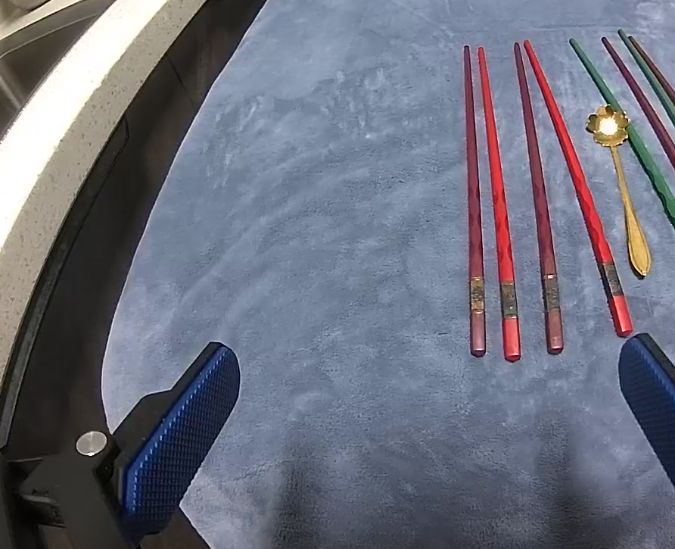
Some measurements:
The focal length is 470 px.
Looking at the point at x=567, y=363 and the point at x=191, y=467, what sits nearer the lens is the point at x=191, y=467.
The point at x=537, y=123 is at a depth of 0.268 meters.
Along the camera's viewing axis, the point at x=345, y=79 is 0.338 meters out.
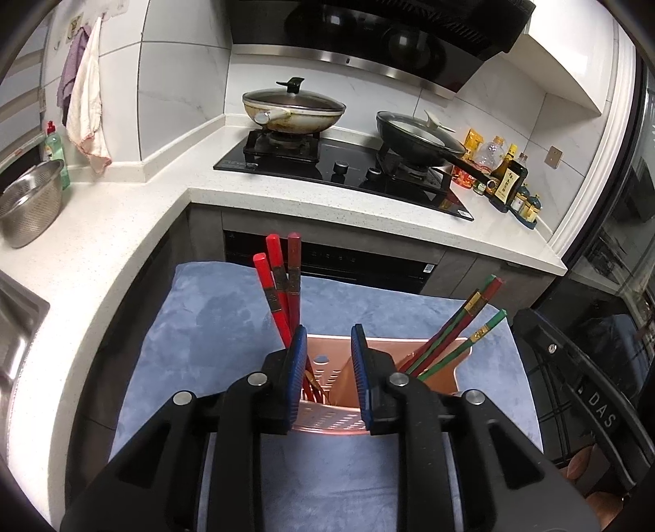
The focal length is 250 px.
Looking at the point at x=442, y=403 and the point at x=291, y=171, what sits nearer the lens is the point at x=442, y=403.
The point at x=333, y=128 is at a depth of 0.919 meters.
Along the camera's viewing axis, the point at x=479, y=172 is 0.495 meters out.
